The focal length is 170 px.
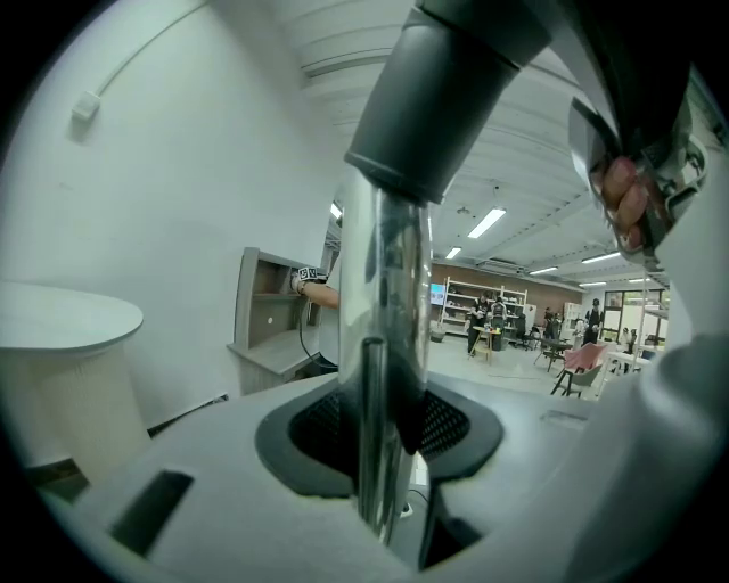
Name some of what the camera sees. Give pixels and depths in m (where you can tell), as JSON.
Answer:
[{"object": "shiny wand", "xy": [385, 285], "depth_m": 0.075}, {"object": "dark collar", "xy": [456, 103]}]

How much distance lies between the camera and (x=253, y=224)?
37.84 inches

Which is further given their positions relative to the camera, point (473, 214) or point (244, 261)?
point (473, 214)

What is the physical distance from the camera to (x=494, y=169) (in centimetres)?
154.7

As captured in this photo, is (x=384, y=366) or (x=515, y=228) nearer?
(x=384, y=366)

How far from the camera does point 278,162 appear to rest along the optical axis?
3.316ft

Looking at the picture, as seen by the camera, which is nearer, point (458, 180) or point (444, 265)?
point (458, 180)

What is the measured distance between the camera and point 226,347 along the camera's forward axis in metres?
0.86

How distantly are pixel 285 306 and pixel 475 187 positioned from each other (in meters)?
2.79

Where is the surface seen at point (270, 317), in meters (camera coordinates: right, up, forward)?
(-0.774, -0.236, 1.215)

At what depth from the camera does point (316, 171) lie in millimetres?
1484

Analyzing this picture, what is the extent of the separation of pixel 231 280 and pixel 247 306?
0.624ft

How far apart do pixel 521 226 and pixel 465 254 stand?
1.95m

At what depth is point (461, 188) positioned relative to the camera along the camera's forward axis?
2.10m

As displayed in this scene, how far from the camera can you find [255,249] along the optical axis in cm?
91.2

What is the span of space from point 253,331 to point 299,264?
63.3 cm

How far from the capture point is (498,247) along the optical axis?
3562mm

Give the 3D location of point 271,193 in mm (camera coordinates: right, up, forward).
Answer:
(-706, 677, 1044)
